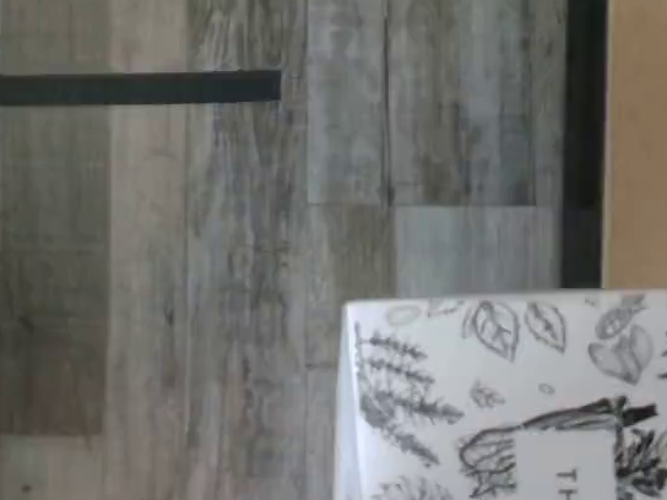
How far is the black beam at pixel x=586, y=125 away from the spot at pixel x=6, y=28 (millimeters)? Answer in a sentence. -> The direct distance between the black beam at pixel x=586, y=125 and the spot at pixel x=6, y=28 works out to 349 mm.
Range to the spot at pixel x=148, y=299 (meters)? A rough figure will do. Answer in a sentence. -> The spot at pixel x=148, y=299 is at a depth of 0.44 m.
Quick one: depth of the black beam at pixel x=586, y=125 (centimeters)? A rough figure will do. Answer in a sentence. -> The camera sees the black beam at pixel x=586, y=125 at a depth of 44 cm.
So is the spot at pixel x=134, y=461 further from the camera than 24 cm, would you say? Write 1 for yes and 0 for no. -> 1
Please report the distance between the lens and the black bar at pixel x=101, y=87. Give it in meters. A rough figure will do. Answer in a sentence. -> From the viewpoint of this photo, the black bar at pixel x=101, y=87 is 0.45 m away.
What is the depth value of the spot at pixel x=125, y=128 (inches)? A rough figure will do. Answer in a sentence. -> From where the picture was taken, the spot at pixel x=125, y=128 is about 18 in away.
